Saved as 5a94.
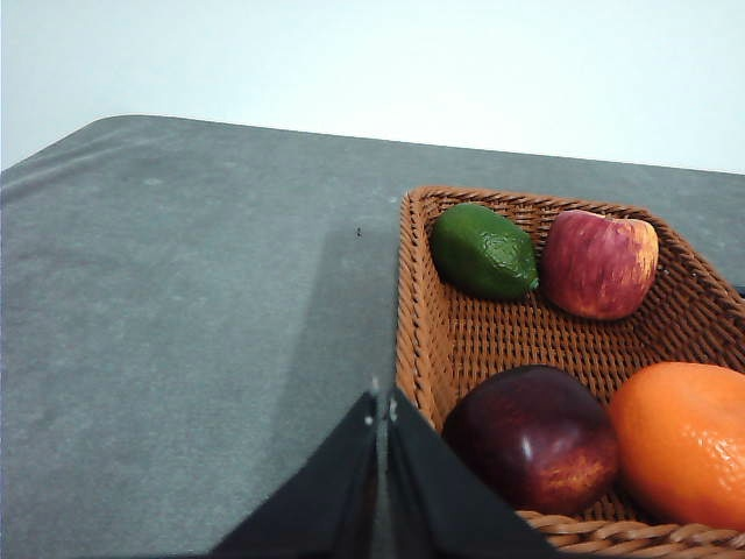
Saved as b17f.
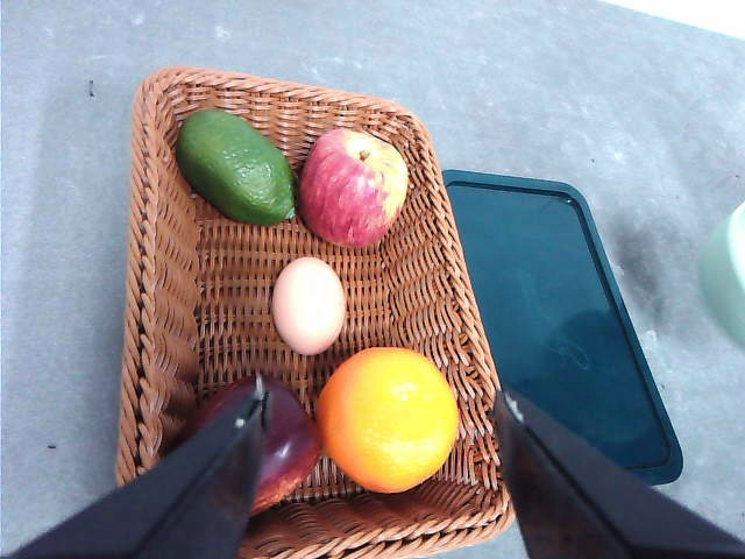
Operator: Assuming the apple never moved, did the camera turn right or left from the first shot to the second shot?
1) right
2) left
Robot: 1)
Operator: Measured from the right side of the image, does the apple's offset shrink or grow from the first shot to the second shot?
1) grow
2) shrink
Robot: 1)
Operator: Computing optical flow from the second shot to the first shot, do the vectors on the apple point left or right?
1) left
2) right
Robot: 2)
